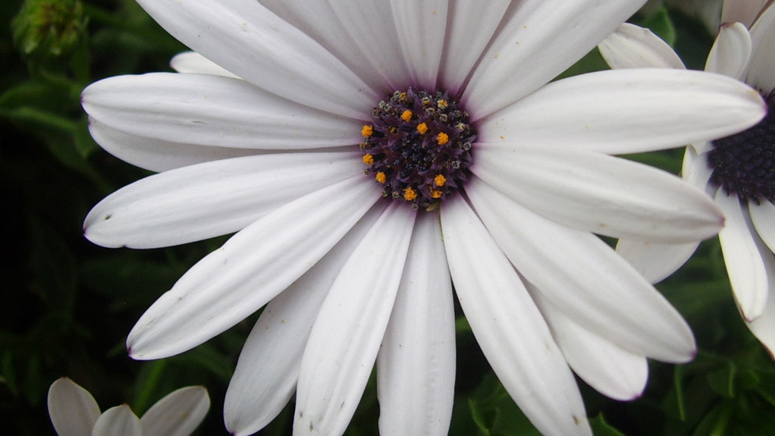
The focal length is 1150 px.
Q1. which is deeper the white flower petal at (626, 111) or the flower disc floret at (418, 146)
Answer in a sentence.
A1. The flower disc floret lies farther out.

Q2. Please tell me the depth of the point at (500, 277) as seen from the camera. Tell me briefly.
A2. 11.3 cm or so.

Q3. From where this photo was taken, how far away is the point at (181, 109)? Tell me briefly.
A3. Depth: 11.5 cm.

